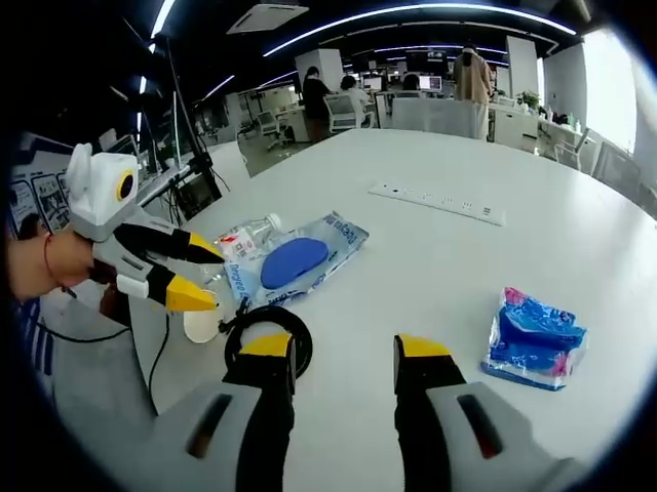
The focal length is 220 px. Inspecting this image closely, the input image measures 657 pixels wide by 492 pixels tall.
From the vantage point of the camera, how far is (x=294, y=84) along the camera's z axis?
4.765m

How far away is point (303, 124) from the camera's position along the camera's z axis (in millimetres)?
3877

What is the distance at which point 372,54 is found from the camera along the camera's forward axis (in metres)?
2.406

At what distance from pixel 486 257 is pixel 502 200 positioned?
7.78 inches

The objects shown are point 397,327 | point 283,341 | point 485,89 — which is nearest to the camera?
point 283,341

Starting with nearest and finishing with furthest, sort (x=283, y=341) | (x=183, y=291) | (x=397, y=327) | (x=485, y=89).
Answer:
(x=283, y=341) → (x=183, y=291) → (x=397, y=327) → (x=485, y=89)

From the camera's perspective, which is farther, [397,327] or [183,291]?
[397,327]

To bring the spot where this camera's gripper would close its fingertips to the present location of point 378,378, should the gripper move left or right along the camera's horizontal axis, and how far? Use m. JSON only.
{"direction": "right", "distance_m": 0.027}

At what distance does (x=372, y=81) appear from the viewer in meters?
2.802

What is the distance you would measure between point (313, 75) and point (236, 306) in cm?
401.1

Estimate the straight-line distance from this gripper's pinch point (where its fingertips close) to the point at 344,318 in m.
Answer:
0.120

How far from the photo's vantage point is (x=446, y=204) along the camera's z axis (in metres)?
0.377

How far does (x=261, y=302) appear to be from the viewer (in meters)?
0.268

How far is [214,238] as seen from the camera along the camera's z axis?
43.7 centimetres

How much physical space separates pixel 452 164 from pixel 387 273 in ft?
1.405

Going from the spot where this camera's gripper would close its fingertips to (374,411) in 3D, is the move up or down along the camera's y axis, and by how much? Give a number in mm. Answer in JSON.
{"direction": "down", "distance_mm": 105}

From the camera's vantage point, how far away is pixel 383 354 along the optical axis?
0.651 ft

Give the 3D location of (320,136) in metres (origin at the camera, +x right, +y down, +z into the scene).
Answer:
(-0.321, -1.784, 3.460)

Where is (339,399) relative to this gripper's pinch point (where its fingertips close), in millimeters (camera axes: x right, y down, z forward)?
(-11, 99, 40)

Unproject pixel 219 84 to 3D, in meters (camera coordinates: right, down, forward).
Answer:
(-3.121, -4.031, 3.888)

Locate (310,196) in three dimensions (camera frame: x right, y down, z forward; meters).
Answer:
(-0.067, -0.100, 0.493)

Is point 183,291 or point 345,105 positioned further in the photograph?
point 345,105

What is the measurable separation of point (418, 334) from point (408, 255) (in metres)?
0.122

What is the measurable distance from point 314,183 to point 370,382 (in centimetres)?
47.4

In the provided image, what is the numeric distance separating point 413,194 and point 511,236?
0.714 ft

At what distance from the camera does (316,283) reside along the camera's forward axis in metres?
0.279
